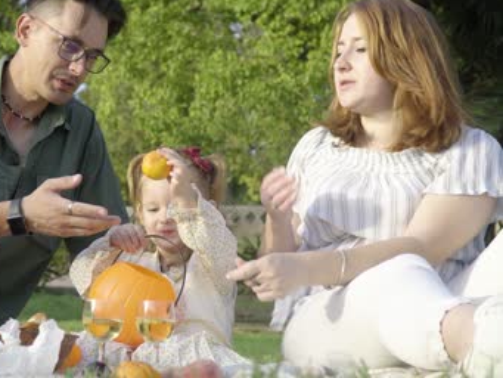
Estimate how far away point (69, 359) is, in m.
4.531
